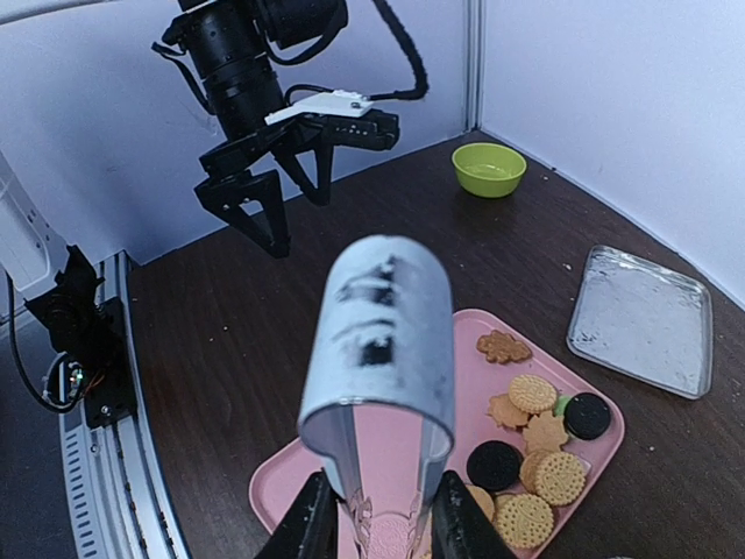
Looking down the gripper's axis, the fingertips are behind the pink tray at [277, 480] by fifteen centimetres.
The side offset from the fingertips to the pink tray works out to nine centimetres to the left.
